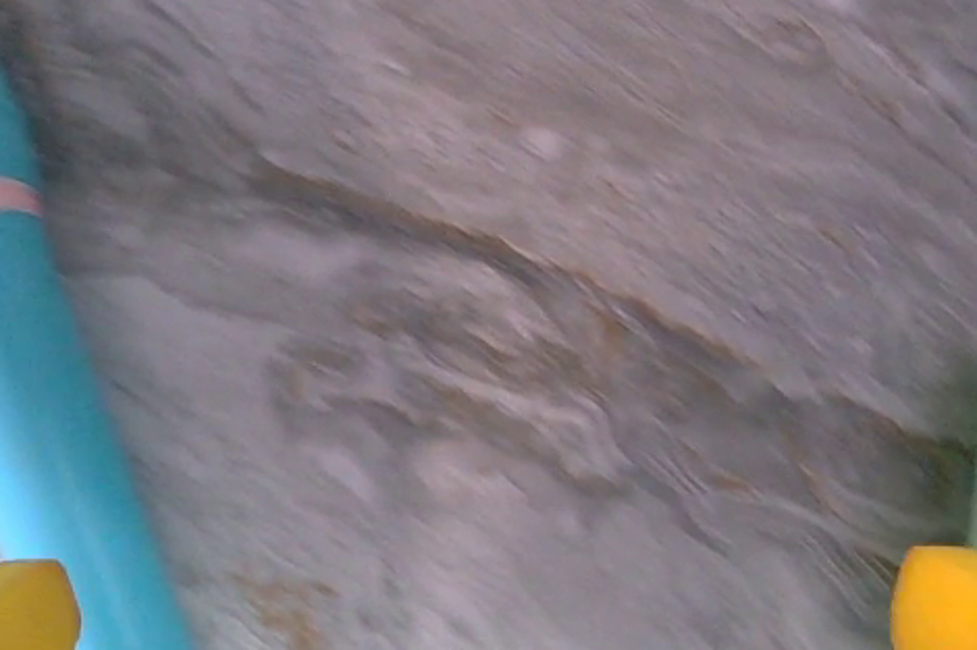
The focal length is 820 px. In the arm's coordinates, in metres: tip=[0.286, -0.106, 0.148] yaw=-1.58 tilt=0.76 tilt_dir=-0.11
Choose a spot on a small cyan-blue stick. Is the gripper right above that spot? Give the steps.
Small cyan-blue stick: pixel (11, 397)
Going straight down, the gripper lands at: (433, 573)
Gap right in the image ≈ -0.103 m
Gap up in the image ≈ 0.040 m
Image right, in the arm's axes = (cos(yaw), sin(yaw)) = (cos(-1.58), sin(-1.58)) = (-0.009, -1.000)
Image up, in the arm's axes = (-sin(yaw), cos(yaw)) = (1.000, -0.009)
Move = gap right · image right + gap up · image up = -0.103 · (-0.009, -1.000) + 0.040 · (1.000, -0.009) = (0.041, 0.103) m
Goal = tip + move = (0.286, -0.106) + (0.041, 0.103) = (0.327, -0.003) m
Distance to move = √(0.041² + 0.103²) = 0.111 m
Lined up (within 0.02 m)? 0.111 ≥ 0.02, so no
